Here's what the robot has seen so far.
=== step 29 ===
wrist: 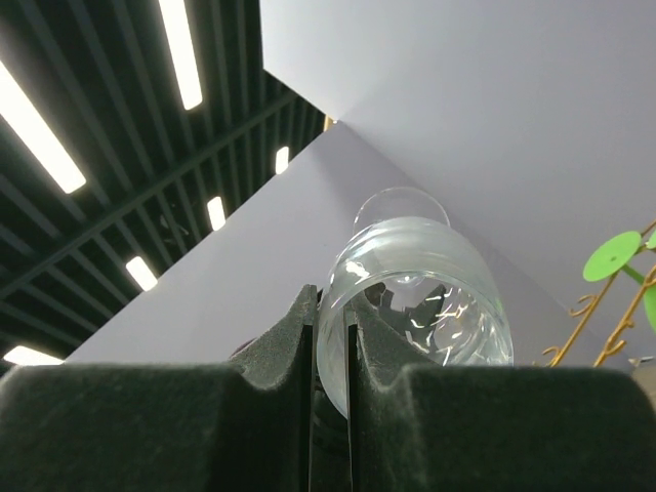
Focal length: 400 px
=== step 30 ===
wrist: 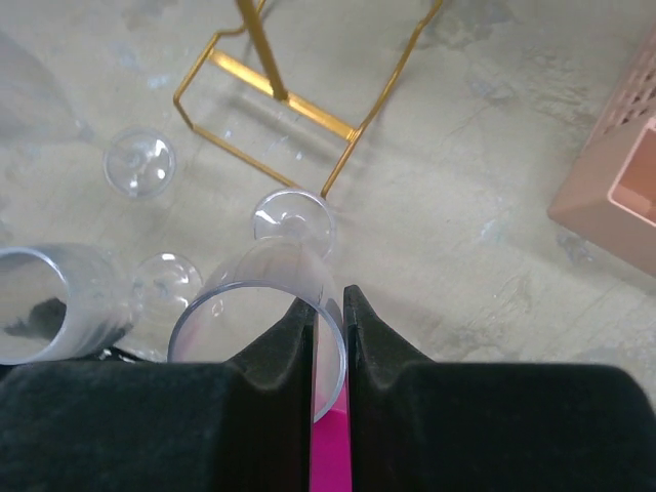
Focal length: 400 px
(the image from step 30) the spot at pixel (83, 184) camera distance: 0.383 metres
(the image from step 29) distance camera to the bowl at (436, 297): 0.180 metres
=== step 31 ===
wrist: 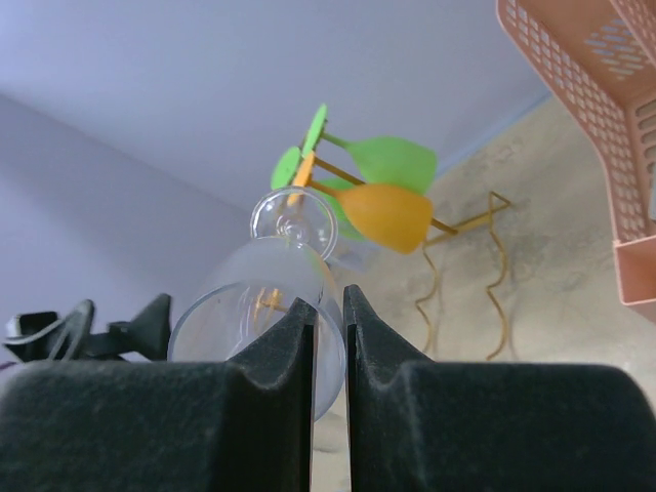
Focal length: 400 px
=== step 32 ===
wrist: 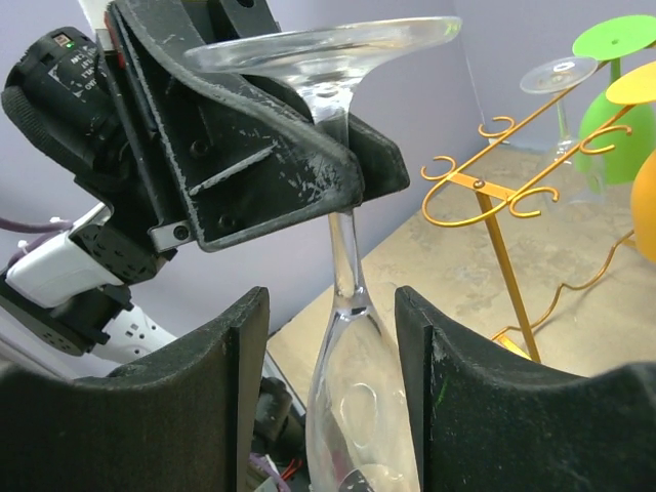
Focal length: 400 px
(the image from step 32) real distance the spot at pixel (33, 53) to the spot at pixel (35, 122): 0.035 metres
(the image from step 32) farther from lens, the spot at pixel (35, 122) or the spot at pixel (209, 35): The spot at pixel (35, 122)
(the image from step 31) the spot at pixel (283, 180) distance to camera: 0.594 metres
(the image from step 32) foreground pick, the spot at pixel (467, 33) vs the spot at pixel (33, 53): The spot at pixel (33, 53)
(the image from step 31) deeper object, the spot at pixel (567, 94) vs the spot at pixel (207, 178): The spot at pixel (207, 178)
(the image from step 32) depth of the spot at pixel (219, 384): 0.081 metres
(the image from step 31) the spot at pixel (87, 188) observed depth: 0.891 metres
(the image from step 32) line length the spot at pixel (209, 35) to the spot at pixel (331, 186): 0.095 metres
